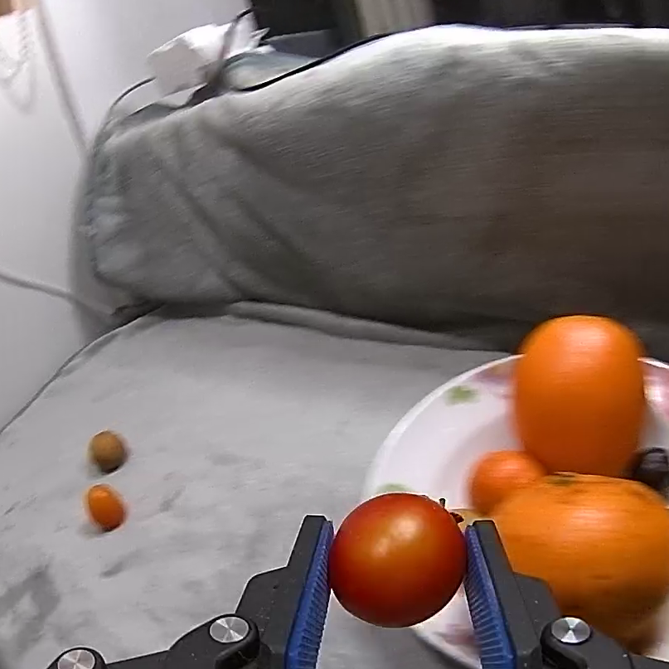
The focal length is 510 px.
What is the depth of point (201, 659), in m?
0.070
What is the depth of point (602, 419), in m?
0.192
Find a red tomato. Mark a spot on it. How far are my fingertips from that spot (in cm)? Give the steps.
Where the fingertips would meet: at (396, 546), depth ≈ 12.9 cm
Red tomato: at (399, 552), depth ≈ 10.7 cm
Ahead = object depth - fingertip depth = 10.7 - 12.9 = -2.2 cm
Right of the fingertips ≈ 0.0 cm
Down from the fingertips ≈ -0.5 cm
Straight-line distance = √(ahead² + right² + down²) = √((-2.2)² + 0.0² + (-0.5)²) = 2.3 cm
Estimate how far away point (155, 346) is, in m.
0.442
